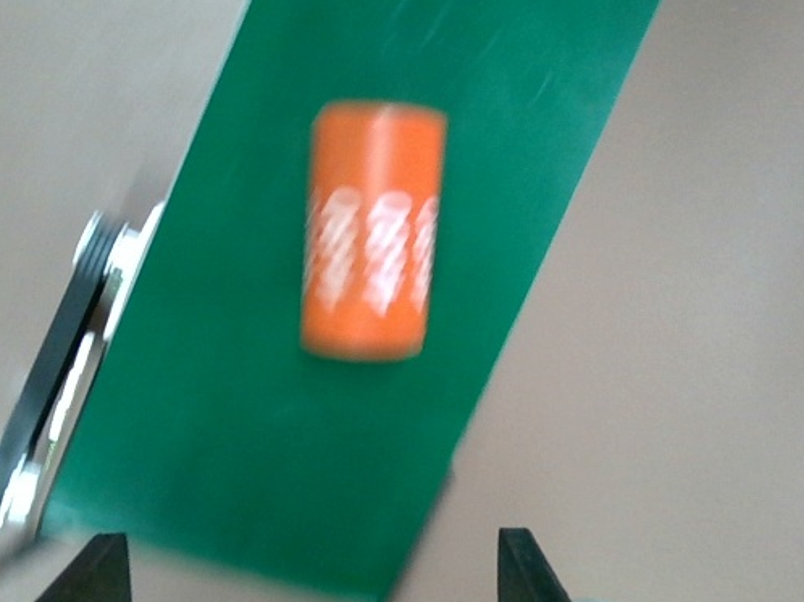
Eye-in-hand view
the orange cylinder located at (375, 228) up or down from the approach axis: up
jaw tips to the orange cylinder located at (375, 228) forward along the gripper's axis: 7.1 centimeters
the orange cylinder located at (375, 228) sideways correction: 1.7 centimeters right
